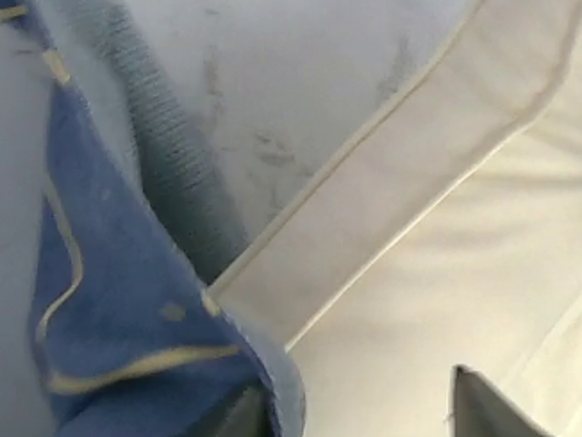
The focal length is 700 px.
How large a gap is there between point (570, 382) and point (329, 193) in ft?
0.379

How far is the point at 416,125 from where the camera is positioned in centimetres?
20.8

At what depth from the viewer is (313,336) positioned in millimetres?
188

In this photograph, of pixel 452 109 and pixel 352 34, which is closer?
pixel 452 109

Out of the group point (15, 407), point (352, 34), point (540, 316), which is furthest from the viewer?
point (352, 34)

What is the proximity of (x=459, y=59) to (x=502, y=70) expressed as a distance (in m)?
0.014

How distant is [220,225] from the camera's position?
295 mm

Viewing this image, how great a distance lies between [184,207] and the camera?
28.3 cm

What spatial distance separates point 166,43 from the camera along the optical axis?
283mm

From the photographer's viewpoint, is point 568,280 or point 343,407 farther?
point 568,280

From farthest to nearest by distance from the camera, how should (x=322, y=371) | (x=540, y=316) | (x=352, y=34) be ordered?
(x=352, y=34), (x=540, y=316), (x=322, y=371)

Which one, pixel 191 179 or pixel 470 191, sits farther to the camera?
pixel 191 179

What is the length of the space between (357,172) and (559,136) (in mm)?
60

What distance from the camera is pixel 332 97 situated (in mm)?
314

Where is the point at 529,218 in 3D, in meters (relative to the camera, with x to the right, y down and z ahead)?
(0.071, 0.000, 0.203)

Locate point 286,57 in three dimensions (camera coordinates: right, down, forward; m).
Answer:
(-0.001, -0.067, 0.303)

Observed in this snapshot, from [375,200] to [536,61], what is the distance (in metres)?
0.061

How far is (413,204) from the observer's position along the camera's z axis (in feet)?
0.637

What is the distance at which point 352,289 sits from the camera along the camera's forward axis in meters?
0.191

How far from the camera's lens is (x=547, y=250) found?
0.208 meters

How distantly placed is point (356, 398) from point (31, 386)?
148 millimetres

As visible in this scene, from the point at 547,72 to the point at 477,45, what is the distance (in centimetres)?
2.3

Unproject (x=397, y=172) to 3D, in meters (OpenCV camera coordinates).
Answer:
(0.031, -0.013, 0.203)
